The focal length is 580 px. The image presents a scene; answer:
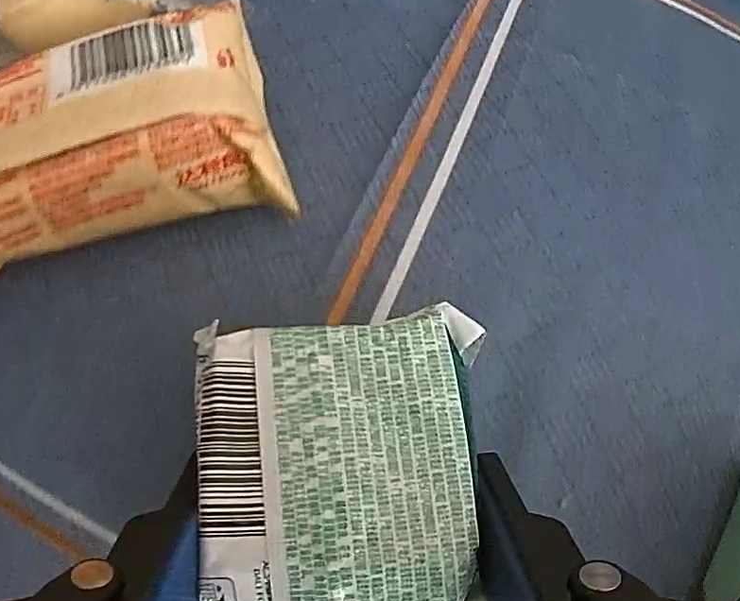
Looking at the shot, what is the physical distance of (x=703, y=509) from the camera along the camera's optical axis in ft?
0.405

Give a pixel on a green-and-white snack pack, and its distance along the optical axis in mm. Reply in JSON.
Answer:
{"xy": [357, 477], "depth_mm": 98}

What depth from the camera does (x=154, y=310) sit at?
13.8 centimetres

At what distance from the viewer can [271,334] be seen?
4.31 inches

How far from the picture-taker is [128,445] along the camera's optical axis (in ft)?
0.417

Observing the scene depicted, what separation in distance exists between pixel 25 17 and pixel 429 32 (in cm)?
12.1

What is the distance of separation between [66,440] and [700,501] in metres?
0.160

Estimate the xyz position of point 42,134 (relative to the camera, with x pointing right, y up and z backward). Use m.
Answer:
(-0.076, 0.039, -0.116)

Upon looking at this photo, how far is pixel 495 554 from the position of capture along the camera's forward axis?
0.090 m

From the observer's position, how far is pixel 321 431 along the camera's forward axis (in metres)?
0.102

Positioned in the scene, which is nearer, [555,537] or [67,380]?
[555,537]

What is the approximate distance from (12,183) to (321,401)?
0.288 feet

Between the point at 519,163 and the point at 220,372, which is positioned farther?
the point at 519,163

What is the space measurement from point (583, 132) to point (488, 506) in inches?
4.38

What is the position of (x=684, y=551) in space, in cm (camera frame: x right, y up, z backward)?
(8.0, -6.2, -12.0)

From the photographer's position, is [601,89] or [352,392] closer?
[352,392]

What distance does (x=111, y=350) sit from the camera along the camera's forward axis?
0.134m

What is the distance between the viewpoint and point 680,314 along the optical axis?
0.457ft
